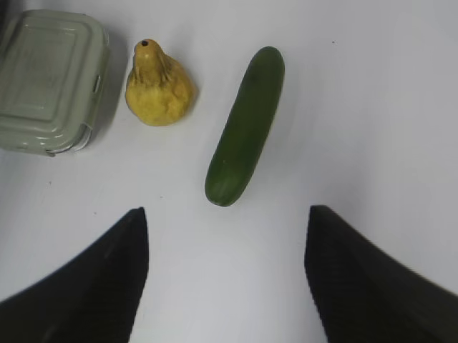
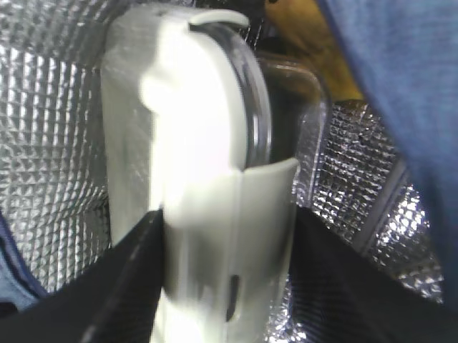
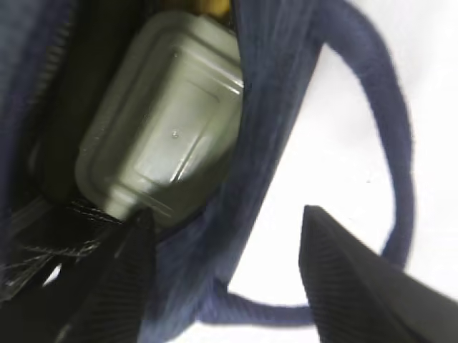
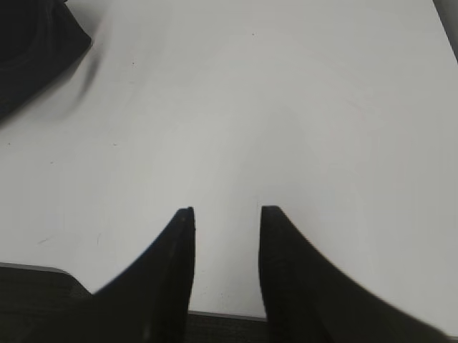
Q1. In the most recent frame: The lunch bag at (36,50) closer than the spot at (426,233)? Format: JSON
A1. {"result": false}

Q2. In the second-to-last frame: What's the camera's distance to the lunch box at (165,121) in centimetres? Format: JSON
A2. {"result_cm": 23.4}

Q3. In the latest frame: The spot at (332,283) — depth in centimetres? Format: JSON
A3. {"result_cm": 7.5}

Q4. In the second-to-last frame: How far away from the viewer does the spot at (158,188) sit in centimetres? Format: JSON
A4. {"result_cm": 24.2}

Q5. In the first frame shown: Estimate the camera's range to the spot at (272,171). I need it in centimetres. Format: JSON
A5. {"result_cm": 36.8}

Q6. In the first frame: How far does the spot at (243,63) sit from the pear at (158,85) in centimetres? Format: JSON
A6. {"result_cm": 11.9}

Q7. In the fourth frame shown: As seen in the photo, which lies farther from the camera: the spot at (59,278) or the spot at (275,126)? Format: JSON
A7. {"result": "spot at (275,126)"}

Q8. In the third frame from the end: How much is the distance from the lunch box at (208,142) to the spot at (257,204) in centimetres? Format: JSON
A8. {"result_cm": 2.1}

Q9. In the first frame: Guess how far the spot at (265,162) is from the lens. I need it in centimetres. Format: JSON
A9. {"result_cm": 37.1}

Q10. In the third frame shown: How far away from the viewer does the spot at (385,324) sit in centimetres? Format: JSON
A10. {"result_cm": 6.3}

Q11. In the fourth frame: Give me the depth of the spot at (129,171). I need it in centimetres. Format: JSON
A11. {"result_cm": 38.8}

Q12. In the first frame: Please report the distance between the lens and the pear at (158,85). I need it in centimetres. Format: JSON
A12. {"result_cm": 32.8}

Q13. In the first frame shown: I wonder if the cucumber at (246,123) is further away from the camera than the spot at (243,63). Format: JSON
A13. {"result": false}

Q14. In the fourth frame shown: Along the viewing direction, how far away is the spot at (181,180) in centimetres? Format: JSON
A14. {"result_cm": 38.3}

